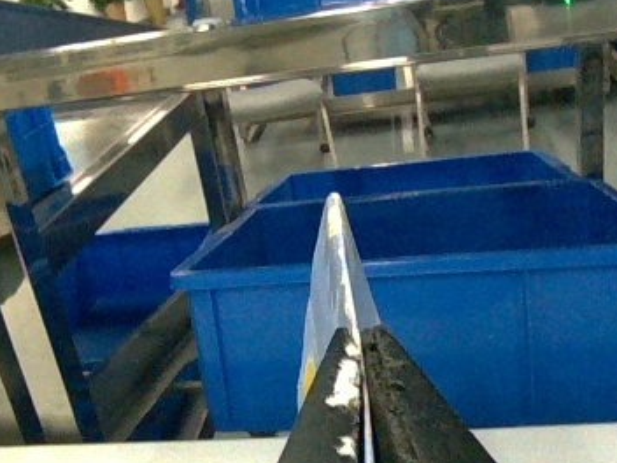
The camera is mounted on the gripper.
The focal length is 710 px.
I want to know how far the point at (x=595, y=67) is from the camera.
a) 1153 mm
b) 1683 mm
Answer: a
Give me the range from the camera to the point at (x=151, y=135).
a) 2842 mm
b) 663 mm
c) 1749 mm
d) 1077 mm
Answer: d
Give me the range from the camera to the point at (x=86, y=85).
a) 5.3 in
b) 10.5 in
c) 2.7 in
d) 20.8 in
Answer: d
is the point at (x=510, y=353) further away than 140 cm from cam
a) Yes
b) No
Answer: b
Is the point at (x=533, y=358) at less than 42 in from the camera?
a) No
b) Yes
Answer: b
